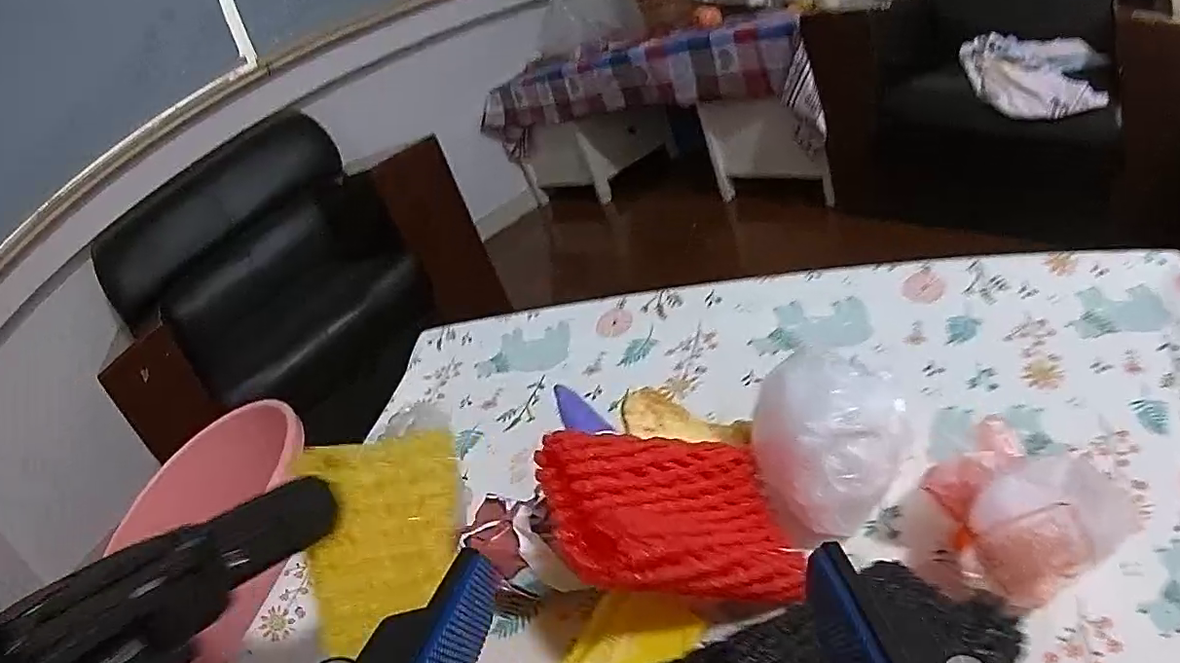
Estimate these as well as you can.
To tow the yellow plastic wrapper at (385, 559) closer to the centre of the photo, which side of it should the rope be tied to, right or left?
Right.
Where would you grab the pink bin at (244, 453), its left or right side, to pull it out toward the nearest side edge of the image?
Left.
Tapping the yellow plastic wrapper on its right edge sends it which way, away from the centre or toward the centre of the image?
Away from the centre.
